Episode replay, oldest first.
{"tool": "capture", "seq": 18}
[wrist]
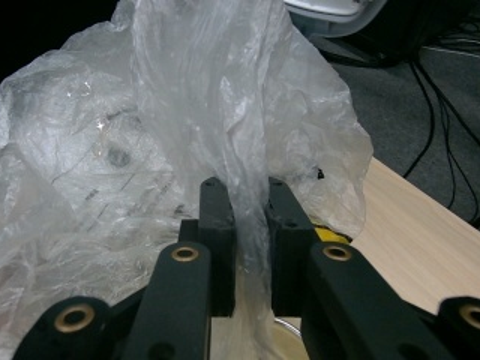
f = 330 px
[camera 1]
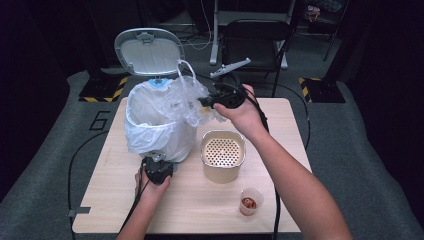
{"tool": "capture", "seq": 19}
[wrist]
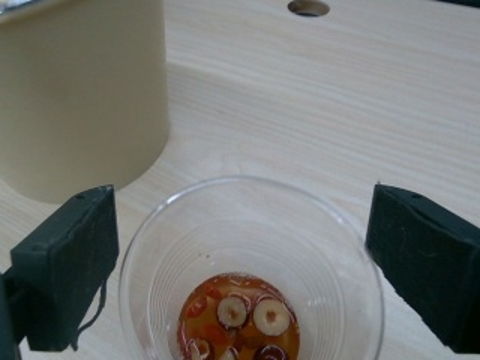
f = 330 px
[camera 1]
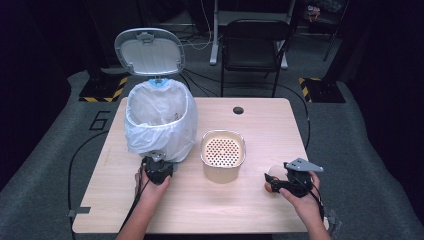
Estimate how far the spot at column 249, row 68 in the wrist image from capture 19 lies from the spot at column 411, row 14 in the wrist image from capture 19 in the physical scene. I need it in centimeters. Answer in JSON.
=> {"answer_cm": 22}
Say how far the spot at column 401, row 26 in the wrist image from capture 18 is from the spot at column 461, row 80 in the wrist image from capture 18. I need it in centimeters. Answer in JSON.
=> {"answer_cm": 40}
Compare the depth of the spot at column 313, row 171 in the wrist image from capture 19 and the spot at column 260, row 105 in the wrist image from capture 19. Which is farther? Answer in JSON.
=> {"answer": "spot at column 260, row 105 in the wrist image from capture 19"}
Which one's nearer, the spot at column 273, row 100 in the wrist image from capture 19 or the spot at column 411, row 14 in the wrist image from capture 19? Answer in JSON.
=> {"answer": "spot at column 273, row 100 in the wrist image from capture 19"}
